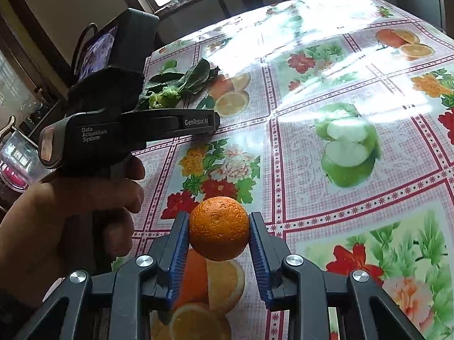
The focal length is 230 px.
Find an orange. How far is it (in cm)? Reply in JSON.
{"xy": [218, 224], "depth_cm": 10.7}
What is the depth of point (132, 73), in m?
0.132
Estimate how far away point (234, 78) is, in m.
0.302
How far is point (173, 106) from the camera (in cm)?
33.6
